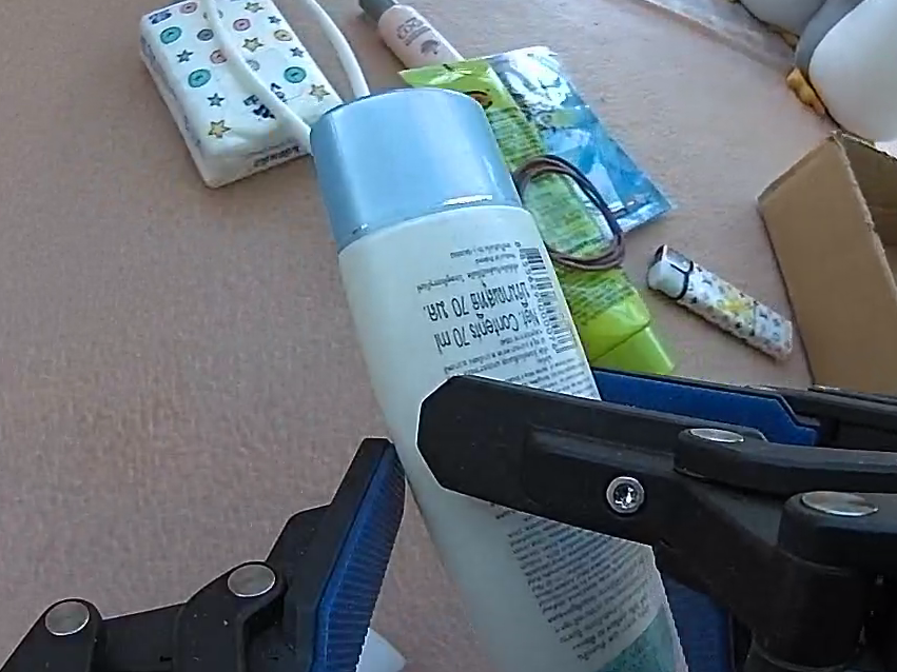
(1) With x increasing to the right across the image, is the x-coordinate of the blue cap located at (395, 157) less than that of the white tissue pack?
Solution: no
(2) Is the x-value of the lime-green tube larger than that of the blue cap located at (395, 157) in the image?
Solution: yes
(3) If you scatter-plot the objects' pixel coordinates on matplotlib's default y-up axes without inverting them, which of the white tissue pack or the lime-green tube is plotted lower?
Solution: the white tissue pack
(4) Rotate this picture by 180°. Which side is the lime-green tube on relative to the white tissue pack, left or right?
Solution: left
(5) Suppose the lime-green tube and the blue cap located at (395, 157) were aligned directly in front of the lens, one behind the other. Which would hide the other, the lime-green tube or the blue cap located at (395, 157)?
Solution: the blue cap
